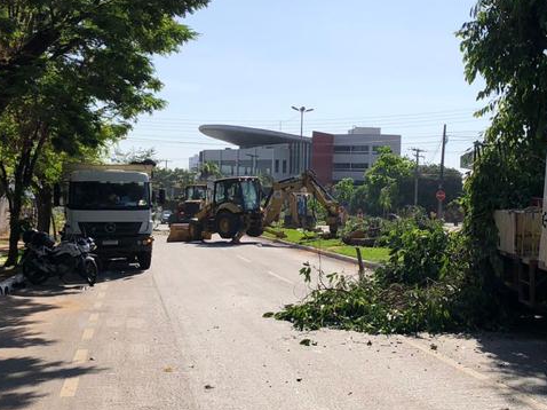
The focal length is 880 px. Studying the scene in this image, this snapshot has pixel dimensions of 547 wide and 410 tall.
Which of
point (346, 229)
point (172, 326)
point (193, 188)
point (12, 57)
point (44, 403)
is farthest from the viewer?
point (193, 188)

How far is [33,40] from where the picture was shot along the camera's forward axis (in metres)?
17.7

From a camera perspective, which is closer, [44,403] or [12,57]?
[44,403]

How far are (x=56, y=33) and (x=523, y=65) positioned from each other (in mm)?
8922

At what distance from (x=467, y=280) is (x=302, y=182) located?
2919 centimetres

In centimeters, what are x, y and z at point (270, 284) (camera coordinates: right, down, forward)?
(-5, 195, 2156)

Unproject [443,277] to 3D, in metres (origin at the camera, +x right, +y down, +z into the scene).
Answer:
(2.83, 1.21, 14.45)

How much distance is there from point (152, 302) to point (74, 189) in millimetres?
9093

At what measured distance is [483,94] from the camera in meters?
16.2

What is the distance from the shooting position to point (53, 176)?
33455 mm

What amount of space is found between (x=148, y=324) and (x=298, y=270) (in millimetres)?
11600

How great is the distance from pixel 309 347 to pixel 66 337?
383cm

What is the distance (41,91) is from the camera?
17.3m

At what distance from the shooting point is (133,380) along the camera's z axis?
991cm

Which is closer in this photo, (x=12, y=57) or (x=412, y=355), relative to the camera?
(x=412, y=355)

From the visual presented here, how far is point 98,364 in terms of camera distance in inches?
433

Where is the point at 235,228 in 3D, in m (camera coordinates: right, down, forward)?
(-1.77, 1.12, 41.99)

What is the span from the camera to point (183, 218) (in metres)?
50.7

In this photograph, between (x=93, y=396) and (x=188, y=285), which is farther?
(x=188, y=285)

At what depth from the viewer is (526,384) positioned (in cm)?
921

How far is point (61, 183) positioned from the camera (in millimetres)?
29127

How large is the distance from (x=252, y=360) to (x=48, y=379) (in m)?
2.45

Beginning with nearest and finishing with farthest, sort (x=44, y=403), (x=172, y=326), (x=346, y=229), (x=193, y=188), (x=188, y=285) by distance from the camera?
(x=44, y=403), (x=172, y=326), (x=188, y=285), (x=346, y=229), (x=193, y=188)
